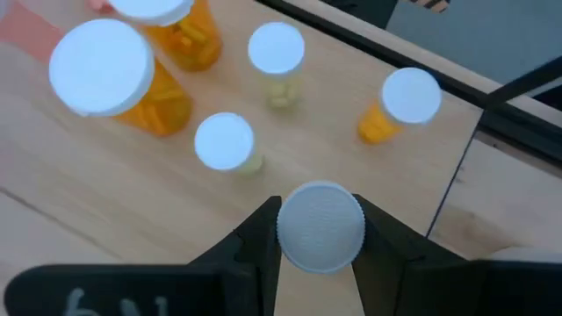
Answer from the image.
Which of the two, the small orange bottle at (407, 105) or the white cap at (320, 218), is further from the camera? small orange bottle
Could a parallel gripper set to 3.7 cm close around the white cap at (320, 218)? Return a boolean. True
